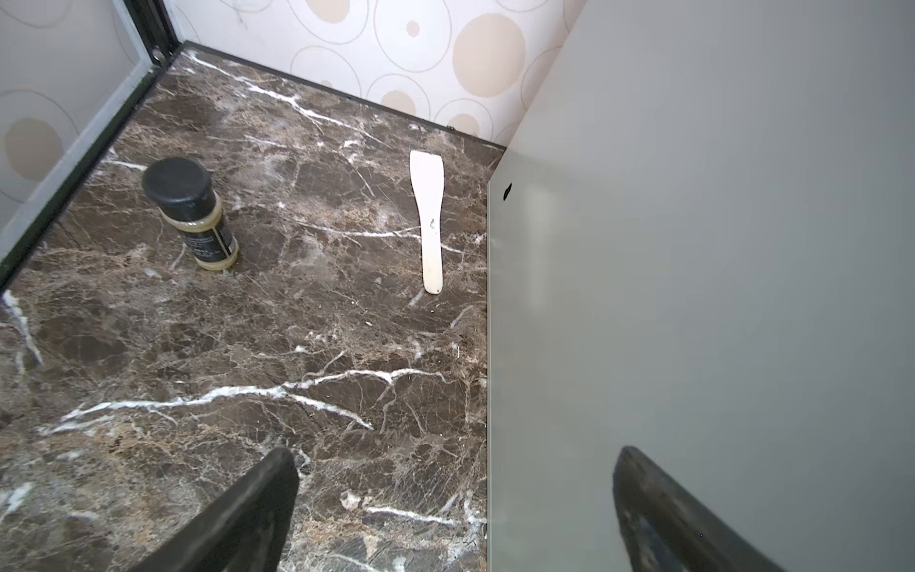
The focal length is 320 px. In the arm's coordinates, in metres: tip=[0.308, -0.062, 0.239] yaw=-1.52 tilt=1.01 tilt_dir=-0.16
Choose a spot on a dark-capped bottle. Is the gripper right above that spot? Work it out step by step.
Dark-capped bottle: pixel (190, 213)
Going straight down, the gripper lands at: (370, 476)
Gap right in the image ≈ -0.162 m
Gap up in the image ≈ 0.164 m
Image right, in the arm's axes = (cos(yaw), sin(yaw)) = (cos(-1.52), sin(-1.52)) = (0.051, -0.999)
Image up, in the arm's axes = (-sin(yaw), cos(yaw)) = (0.999, 0.051)
Move = gap right × image right + gap up × image up = -0.162 × (0.051, -0.999) + 0.164 × (0.999, 0.051) = (0.156, 0.170) m
Target = tip + move = (0.308, -0.062) + (0.156, 0.170) = (0.464, 0.108) m
Distance to move = √(0.156² + 0.170²) = 0.231 m
Lined up (within 0.02 m)? 0.231 ≥ 0.02, so no
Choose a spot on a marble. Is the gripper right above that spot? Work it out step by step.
Marble: pixel (248, 346)
Going straight down, the gripper lands at: (370, 476)
Gap right in the image ≈ -0.123 m
Gap up in the image ≈ 0.101 m
Image right, in the arm's axes = (cos(yaw), sin(yaw)) = (cos(-1.52), sin(-1.52)) = (0.051, -0.999)
Image up, in the arm's axes = (-sin(yaw), cos(yaw)) = (0.999, 0.051)
Move = gap right × image right + gap up × image up = -0.123 × (0.051, -0.999) + 0.101 × (0.999, 0.051) = (0.095, 0.128) m
Target = tip + move = (0.308, -0.062) + (0.095, 0.128) = (0.403, 0.066) m
Distance to move = √(0.095² + 0.128²) = 0.159 m
Lined up (within 0.02 m)? 0.159 ≥ 0.02, so no
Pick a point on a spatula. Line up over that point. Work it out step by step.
Spatula: pixel (429, 222)
Going straight down, the gripper lands at: (370, 476)
Gap right in the image ≈ 0.044 m
Gap up in the image ≈ 0.274 m
Image right, in the arm's axes = (cos(yaw), sin(yaw)) = (cos(-1.52), sin(-1.52)) = (0.051, -0.999)
Image up, in the arm's axes = (-sin(yaw), cos(yaw)) = (0.999, 0.051)
Move = gap right × image right + gap up × image up = 0.044 × (0.051, -0.999) + 0.274 × (0.999, 0.051) = (0.276, -0.030) m
Target = tip + move = (0.308, -0.062) + (0.276, -0.030) = (0.584, -0.092) m
Distance to move = √(0.276² + (-0.030)²) = 0.278 m
Lined up before the move (within 0.02 m)? 0.278 ≥ 0.02, so no
